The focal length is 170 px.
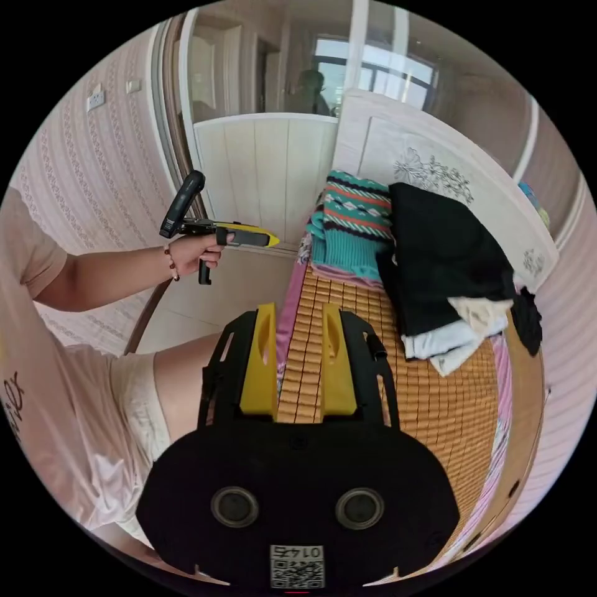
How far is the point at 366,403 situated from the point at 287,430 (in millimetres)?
32

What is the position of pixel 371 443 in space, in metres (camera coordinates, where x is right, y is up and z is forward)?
(0.023, -0.043, 0.042)

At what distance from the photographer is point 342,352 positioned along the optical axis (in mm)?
80

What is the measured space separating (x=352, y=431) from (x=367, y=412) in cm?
1.3

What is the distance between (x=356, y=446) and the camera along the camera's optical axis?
41 mm

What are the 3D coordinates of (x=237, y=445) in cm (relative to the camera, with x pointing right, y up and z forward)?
(-1.9, -4.3, 4.2)

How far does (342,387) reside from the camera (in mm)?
66

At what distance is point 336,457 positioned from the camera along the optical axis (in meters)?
0.039

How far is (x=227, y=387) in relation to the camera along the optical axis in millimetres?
65

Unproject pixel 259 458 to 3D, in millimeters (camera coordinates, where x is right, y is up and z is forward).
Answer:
(-12, -45, 39)

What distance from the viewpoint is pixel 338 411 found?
5.8 cm

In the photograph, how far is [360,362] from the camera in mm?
75

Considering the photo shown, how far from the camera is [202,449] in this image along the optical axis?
0.127 feet

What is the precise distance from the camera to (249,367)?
0.074 metres
